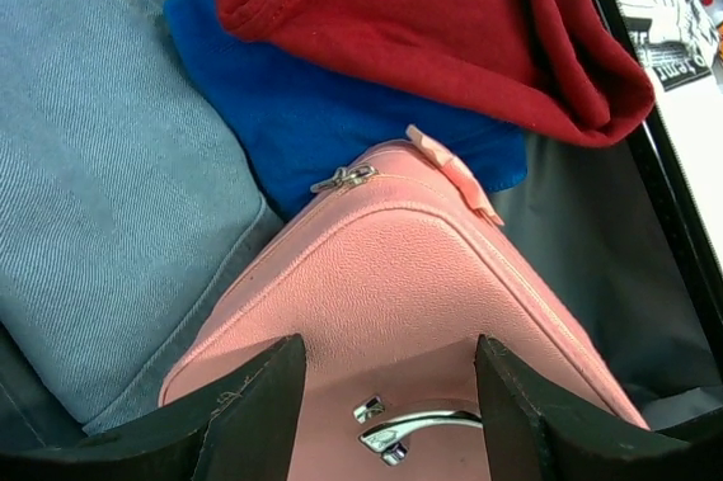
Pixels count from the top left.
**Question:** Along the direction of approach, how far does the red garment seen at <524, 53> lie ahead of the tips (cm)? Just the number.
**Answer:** 15.2

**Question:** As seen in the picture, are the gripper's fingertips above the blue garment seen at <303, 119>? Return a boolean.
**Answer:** False

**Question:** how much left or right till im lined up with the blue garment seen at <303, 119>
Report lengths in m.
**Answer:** 0.042 to the left

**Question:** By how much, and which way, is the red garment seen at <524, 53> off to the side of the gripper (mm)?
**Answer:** 61 to the right

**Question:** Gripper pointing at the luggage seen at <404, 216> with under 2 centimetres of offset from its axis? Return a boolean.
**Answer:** False

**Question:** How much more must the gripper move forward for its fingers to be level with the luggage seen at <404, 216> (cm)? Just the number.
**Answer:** 1.5

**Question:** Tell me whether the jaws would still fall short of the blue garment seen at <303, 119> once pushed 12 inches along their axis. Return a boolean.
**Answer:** False

